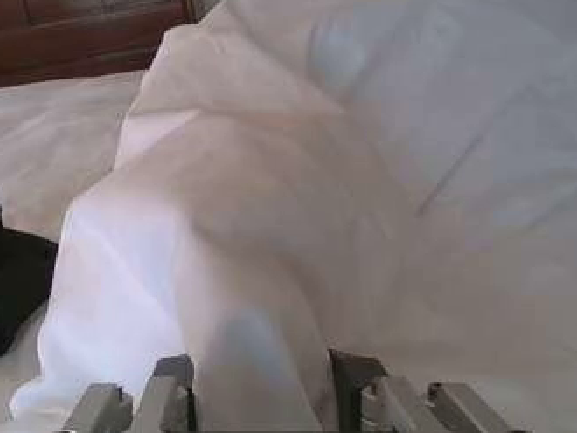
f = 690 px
Input: Camera-to-pixel x=549, y=365 range?
Output: 0.394 m
Input: Measure pixel x=549, y=365 to pixel x=429, y=308, straight line.
Output: 0.072 m
Input: Pixel x=56, y=199 or pixel x=41, y=25, farther from camera?
Output: pixel x=41, y=25
Input: depth of pixel x=333, y=63
Output: 0.471 m
